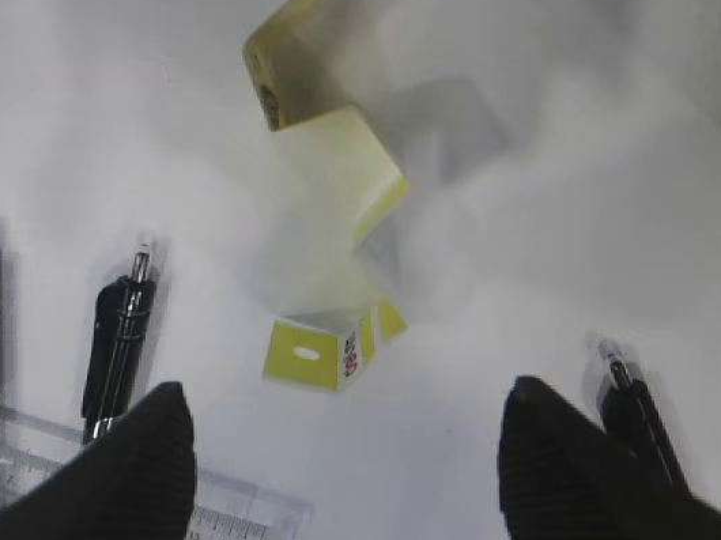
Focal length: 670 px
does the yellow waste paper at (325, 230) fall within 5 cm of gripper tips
nope
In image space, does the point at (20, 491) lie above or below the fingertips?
below
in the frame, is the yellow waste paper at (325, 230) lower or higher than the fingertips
higher
